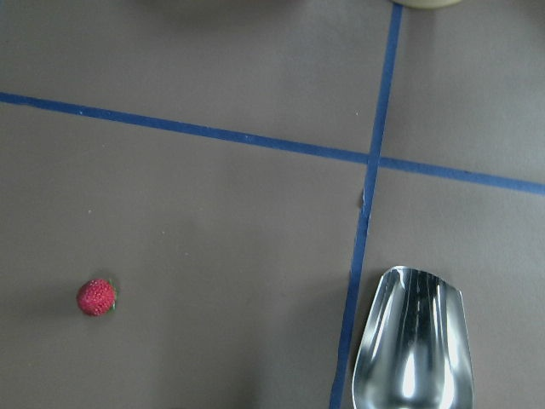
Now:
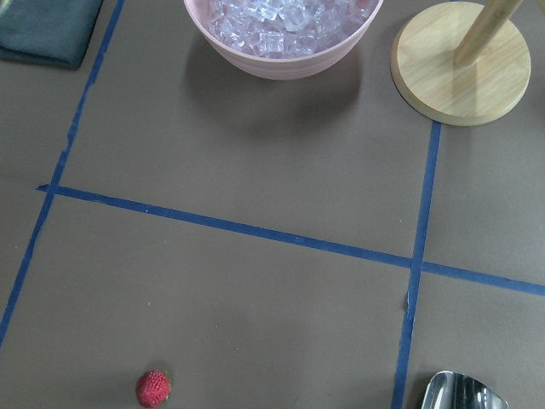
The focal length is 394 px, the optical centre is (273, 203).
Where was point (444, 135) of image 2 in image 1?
[406, 18]
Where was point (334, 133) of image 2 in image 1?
[285, 20]
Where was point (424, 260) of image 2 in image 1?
[381, 155]
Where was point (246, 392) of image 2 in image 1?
[196, 296]
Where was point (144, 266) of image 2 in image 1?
[81, 172]
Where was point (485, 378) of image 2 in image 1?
[440, 271]
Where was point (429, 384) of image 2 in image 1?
[381, 280]
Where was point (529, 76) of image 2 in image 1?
out of view
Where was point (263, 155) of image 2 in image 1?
[207, 47]
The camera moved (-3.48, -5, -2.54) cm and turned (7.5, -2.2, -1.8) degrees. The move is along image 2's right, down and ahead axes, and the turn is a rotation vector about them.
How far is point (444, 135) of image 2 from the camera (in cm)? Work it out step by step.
Same point in image 1: (406, 18)
Lens distortion: small
Corrected for the turn = (406, 18) rotated by (-7.5, 2.2, 1.8) degrees = (421, 80)
Disparity in y = 80 − 135 = -55 px
Pixels from centre = 80 − 203 = -123 px
Depth = (focal length × move down − pixels from centre × move ahead) ÷ disparity = (394 × (-5) − (-123) × (-2.54)) ÷ (-55) = (-1970 − 312.42) ÷ (-55) = -2282.42 ÷ (-55) = 41.5 cm
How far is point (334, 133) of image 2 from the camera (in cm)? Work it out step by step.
Same point in image 1: (285, 20)
Lens distortion: small
Corrected for the turn = (285, 20) rotated by (-7.5, 2.2, 1.8) degrees = (304, 80)
Disparity in y = 80 − 133 = -53 px
Pixels from centre = 80 − 203 = -123 px
Depth = (focal length × move down − pixels from centre × move ahead) ÷ disparity = (394 × (-5) − (-123) × (-2.54)) ÷ (-53) = (-1970 − 312.42) ÷ (-53) = -2282.42 ÷ (-53) = 43.1 cm
